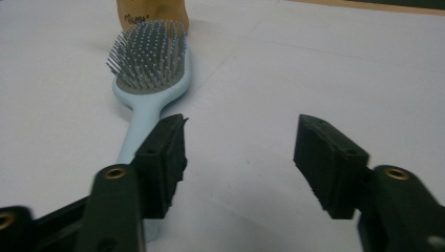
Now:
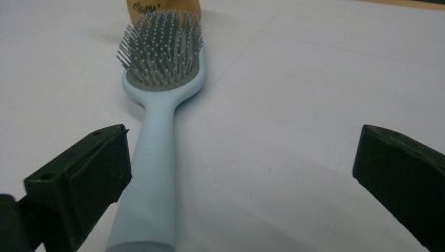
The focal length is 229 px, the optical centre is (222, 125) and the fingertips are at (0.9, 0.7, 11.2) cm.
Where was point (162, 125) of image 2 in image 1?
[147, 125]
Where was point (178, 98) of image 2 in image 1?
[164, 100]
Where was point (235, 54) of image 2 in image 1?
[220, 58]
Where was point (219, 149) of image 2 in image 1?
[201, 145]
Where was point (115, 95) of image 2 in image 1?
[107, 99]
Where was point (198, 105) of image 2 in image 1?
[184, 106]
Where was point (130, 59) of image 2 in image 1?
[120, 65]
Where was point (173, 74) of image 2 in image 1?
[159, 78]
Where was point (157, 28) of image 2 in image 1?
[144, 37]
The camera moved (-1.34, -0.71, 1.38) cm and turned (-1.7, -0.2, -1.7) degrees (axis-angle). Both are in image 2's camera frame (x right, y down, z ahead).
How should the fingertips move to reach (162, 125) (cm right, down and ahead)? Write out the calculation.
Same point in image 1: (147, 125)
Lens distortion: small
Without the rotation = (147, 125) rotated by (1.7, 0.2, 1.7) degrees = (148, 116)
Shift in x = 148 − 162 = -14 px
Pixels from centre = 148 − 222 = -74 px
Depth = (focal length × move right − pixels from centre × move ahead) / shift = (229 × (-1.34) − (-74) × 1.38) / (-14) = (-306.86 − (-102.12)) / (-14) = -204.74 / (-14) = 14.6 cm
Right of the camera = (x − centre x) × depth / focal length = (162 − 222) × 14.6 / 229 = -3.8 cm
Down from the camera = (y − centre y) × depth / focal length = (125 − 125) × 14.6 / 229 = 0.0 cm
Offset = (right, down, depth) − fingertips = (-3.8, 0.0, 14.6) − (0.9, 0.7, 11.2) = (-4.7, -0.7, 3.4) cm
Would closing now pinch that exact spot? no
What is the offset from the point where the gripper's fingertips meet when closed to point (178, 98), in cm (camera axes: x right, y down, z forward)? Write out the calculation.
Same point in image 1: (164, 100)
Lens distortion: small, but the point shifts too little to triangulate reliably
Estimated depth ≈ 17.6 cm
Right of the camera = (x − centre x) × depth / focal length = (178 − 222) × 17.6 / 229 = -3.4 cm
Down from the camera = (y − centre y) × depth / focal length = (98 − 125) × 17.6 / 229 = -2.1 cm
Offset = (right, down, depth) − fingertips = (-3.4, -2.1, 17.6) − (0.9, 0.7, 11.2) = (-4.3, -2.8, 6.4) cm
Would closing now pinch that exact spot? no
